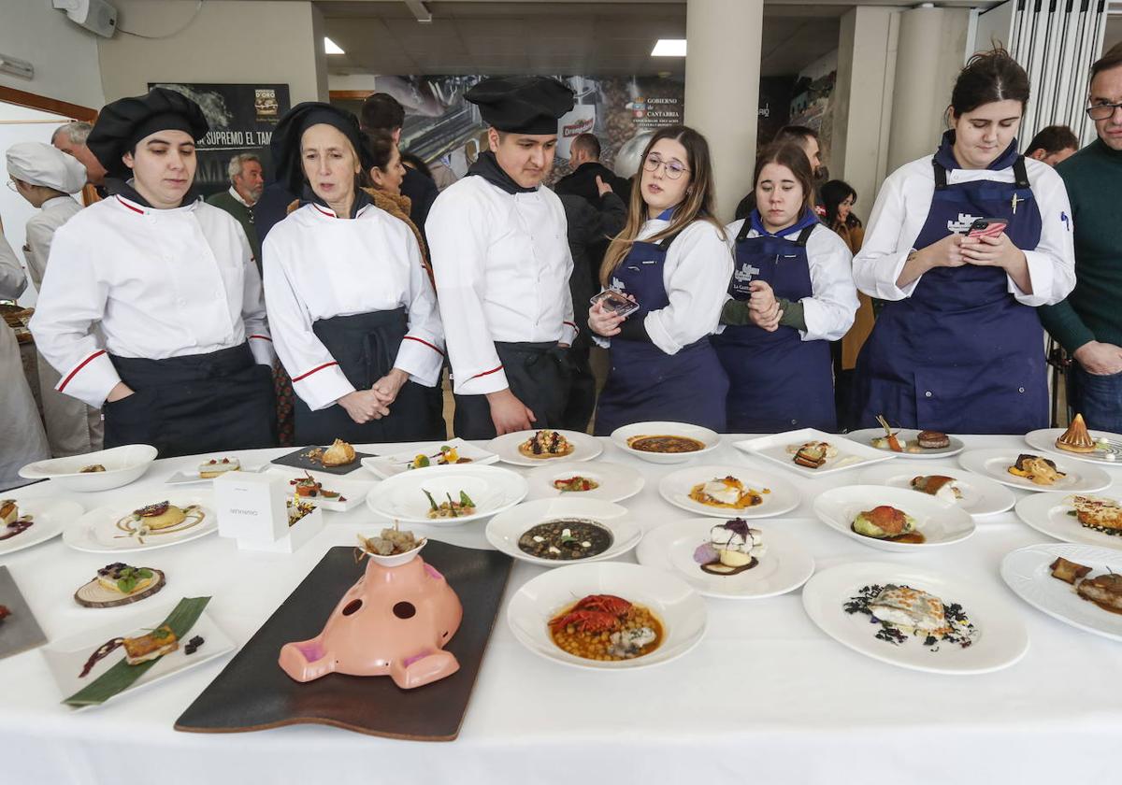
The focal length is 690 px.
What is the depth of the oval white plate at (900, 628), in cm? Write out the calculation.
Opposite edges: (801, 592), (1028, 649)
Real size ≈ 34.8 cm
Size in pixels = √((1028 − 801)² + (649 − 592)²) = 234 px
Distance = focal length × real size ÷ size in pixels = 690 × 34.8 ÷ 234 = 102.6 cm
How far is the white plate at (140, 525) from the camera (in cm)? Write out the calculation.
Opposite edges: (62, 535), (215, 513)
Real size ≈ 31.2 cm
Size in pixels = √((215 − 62)² + (535 − 513)²) = 155 px
Distance = focal length × real size ÷ size in pixels = 690 × 31.2 ÷ 155 = 138.9 cm
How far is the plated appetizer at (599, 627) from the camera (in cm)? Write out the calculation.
Opposite edges: (548, 627), (663, 627)
Real size ≈ 16.7 cm
Size in pixels = 663 − 548 = 115 px
Distance = focal length × real size ÷ size in pixels = 690 × 16.7 ÷ 115 = 100.2 cm
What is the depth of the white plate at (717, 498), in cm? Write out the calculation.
Opposite edges: (658, 488), (800, 495)
Real size ≈ 31.8 cm
Size in pixels = √((800 − 658)² + (495 − 488)²) = 142 px
Distance = focal length × real size ÷ size in pixels = 690 × 31.8 ÷ 142 = 154.5 cm
